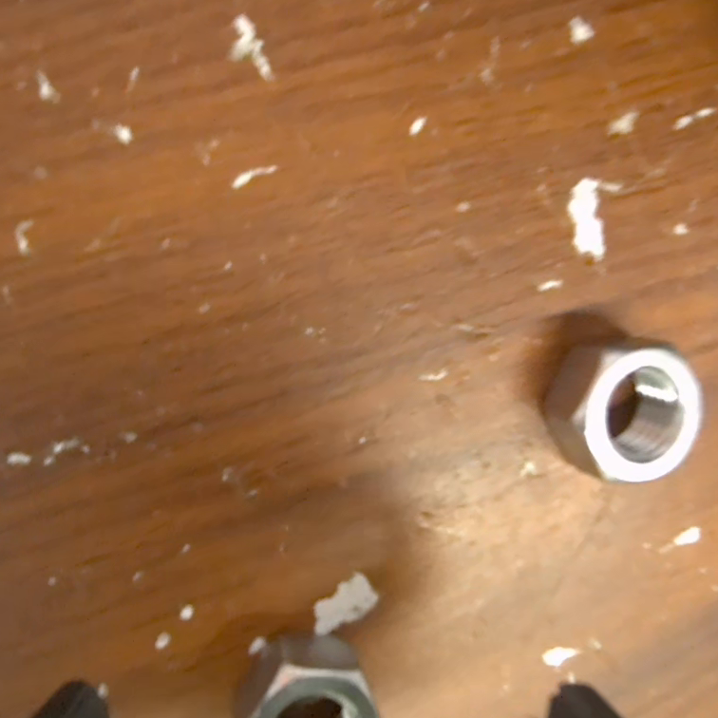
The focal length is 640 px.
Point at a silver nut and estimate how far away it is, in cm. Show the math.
Pixel: (625, 401)
Edges: (543, 410), (701, 410)
Size in the image = 701 − 543 = 158 px
Real size ≈ 2.8 cm
Distance = focal length × real size / size in the image = 640 × 2.8 / 158 = 11.3 cm
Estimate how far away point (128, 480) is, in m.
0.109
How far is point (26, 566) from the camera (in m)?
0.107
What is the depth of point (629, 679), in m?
0.134
